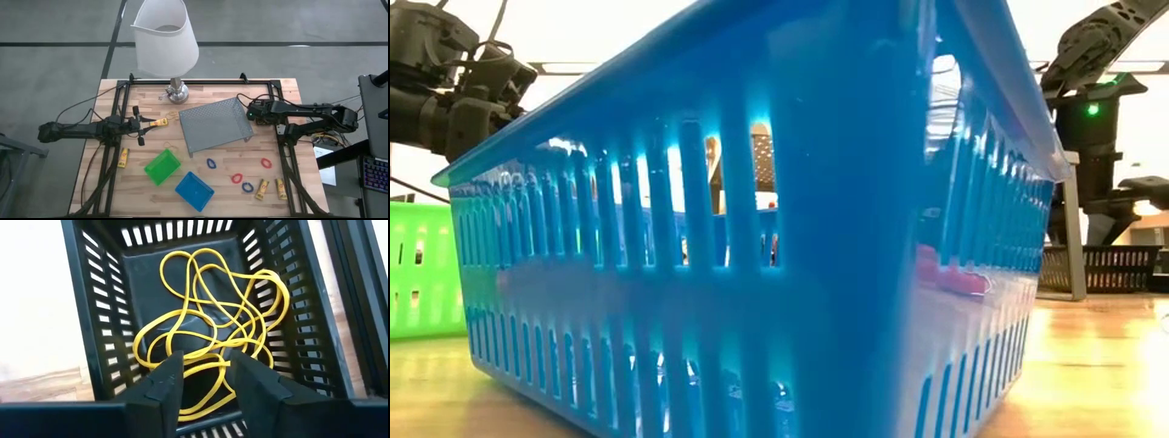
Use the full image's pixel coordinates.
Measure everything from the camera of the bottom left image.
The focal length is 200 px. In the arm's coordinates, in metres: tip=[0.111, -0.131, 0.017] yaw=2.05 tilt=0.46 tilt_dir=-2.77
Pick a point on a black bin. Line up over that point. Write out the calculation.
Black bin: pixel (209, 246)
Where the gripper would land: (206, 359)
Error right in the image ≈ 0.003 m
Error up in the image ≈ 0.081 m
Image right, in the arm's axes = (cos(yaw), sin(yaw)) = (cos(2.05), sin(2.05)) = (-0.461, 0.887)
Image up, in the arm's axes = (-sin(yaw), cos(yaw)) = (-0.887, -0.461)
Move = error right · image right + error up · image up = 0.003 · (-0.461, 0.887) + 0.081 · (-0.887, -0.461) = (-0.073, -0.035) m
Goal = tip + move = (0.111, -0.131) + (-0.073, -0.035) = (0.038, -0.166) m
Length of the move = √((-0.073)² + (-0.035)²) = 0.081 m
Already lined up (within 0.02 m)? 0.081 ≥ 0.02, so no
